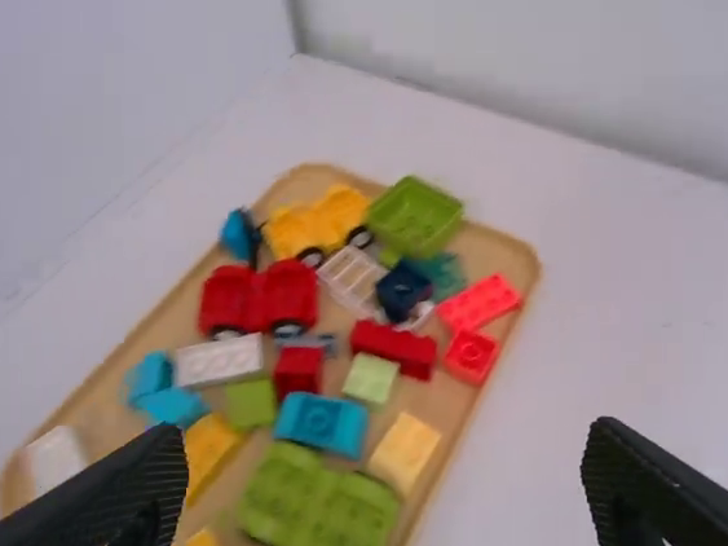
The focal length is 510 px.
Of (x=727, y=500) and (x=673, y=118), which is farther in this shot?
(x=673, y=118)

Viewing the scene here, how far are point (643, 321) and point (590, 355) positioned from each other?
0.056 m

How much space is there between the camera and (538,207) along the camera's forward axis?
472 millimetres

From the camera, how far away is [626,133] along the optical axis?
20.35 inches

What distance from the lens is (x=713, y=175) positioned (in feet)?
1.628

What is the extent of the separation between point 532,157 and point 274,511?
1.324ft

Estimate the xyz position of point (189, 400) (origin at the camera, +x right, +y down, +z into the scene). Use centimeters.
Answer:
(-12.0, 8.7, 35.1)

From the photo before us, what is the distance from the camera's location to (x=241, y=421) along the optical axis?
352mm

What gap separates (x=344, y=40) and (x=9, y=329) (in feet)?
1.572

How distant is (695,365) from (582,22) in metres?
0.325

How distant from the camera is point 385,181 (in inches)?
19.97

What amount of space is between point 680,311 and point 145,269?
0.461 meters

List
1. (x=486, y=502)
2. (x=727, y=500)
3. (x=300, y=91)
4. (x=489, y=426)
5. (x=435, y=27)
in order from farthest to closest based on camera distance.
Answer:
(x=300, y=91) > (x=435, y=27) > (x=489, y=426) > (x=486, y=502) > (x=727, y=500)

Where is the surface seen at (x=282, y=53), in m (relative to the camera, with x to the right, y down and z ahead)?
(-0.103, -0.278, 0.639)

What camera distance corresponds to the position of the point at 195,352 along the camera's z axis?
0.391 meters

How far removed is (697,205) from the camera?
1.507 feet

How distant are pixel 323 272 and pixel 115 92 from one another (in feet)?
0.862

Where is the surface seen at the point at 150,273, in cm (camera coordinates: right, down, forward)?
(-19.2, 0.0, 46.2)

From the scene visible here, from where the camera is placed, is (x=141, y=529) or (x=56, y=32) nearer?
(x=141, y=529)

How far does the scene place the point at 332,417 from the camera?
34.7cm

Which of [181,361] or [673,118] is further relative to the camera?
[673,118]

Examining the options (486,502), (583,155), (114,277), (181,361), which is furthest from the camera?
(583,155)

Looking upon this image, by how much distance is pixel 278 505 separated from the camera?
0.315m
